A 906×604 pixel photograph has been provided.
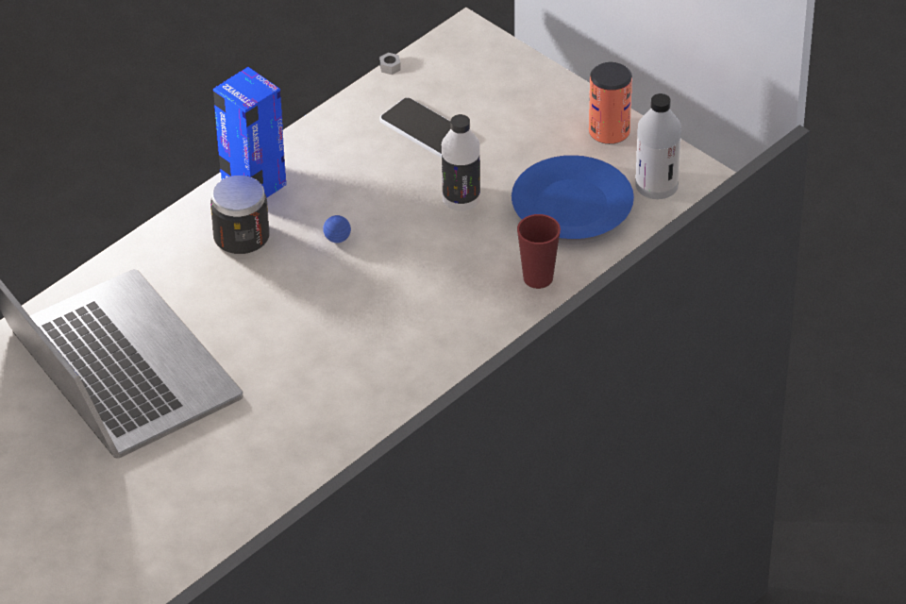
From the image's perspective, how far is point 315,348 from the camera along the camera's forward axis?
4690 millimetres

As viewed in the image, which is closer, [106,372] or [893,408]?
[106,372]

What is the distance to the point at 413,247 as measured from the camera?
484.0 centimetres

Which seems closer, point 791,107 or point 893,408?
point 791,107

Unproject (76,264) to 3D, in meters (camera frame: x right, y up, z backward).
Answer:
(-0.736, 0.073, -6.161)

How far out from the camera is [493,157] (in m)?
4.984

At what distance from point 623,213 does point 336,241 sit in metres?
0.445

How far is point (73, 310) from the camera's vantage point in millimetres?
4735

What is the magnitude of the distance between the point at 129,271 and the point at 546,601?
83.2 centimetres

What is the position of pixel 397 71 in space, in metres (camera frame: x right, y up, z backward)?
(-0.090, 0.376, -5.131)

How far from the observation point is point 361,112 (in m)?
5.063

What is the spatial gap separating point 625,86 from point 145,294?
81.9cm

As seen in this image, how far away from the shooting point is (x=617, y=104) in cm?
493.9

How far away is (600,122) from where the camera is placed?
4969 mm

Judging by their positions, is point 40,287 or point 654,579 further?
point 40,287

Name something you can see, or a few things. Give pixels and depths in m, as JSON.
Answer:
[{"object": "box", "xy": [250, 129], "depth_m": 4.800}, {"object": "plate", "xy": [575, 194], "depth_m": 4.914}]

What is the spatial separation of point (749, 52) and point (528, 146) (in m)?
0.381

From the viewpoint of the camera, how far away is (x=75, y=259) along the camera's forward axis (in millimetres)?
6172
